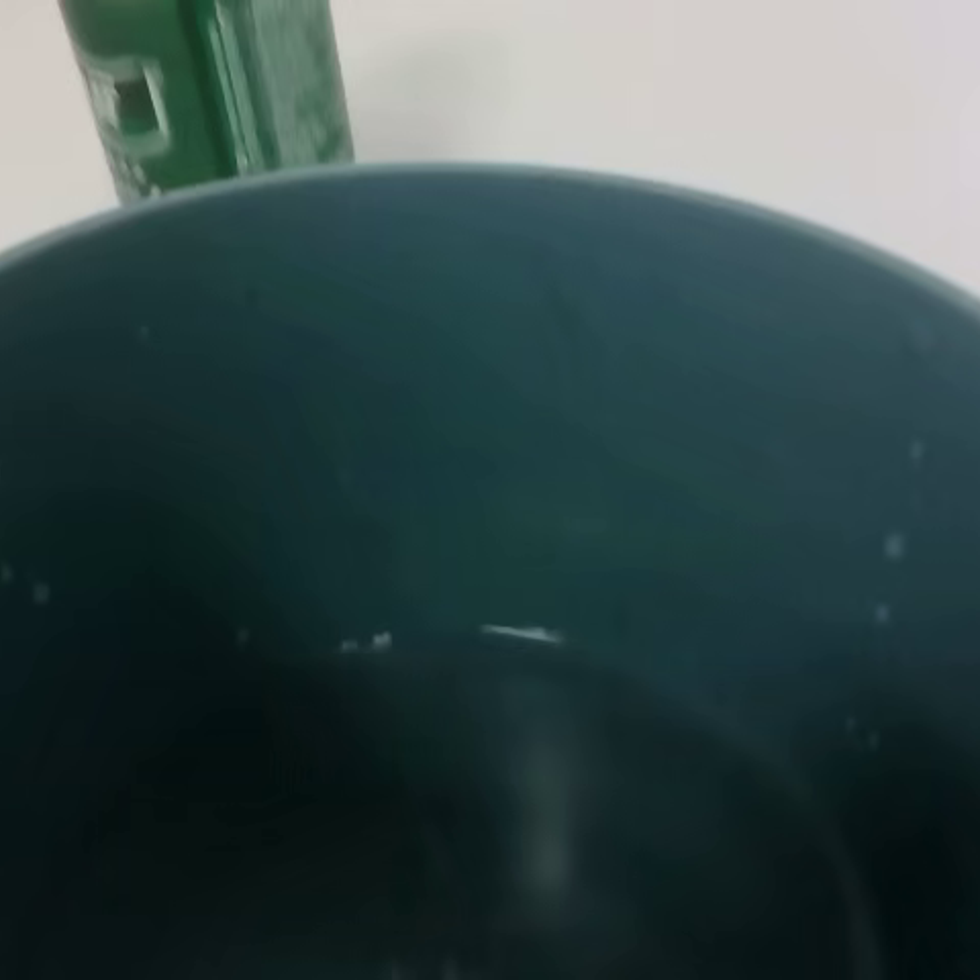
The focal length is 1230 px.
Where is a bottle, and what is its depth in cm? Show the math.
Position in the image: (209, 90)
Edges: (90, 101), (335, 56)
Apparent span = √((335 - 90)² + (101 - 56)²) = 249 px
Actual span ≈ 5.7 cm
Depth = focal length · actual span / apparent span = 1230 · 5.7 / 249 = 28.2 cm
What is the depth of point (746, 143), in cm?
34.9
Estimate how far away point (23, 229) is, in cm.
34.8
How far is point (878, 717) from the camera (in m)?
0.115
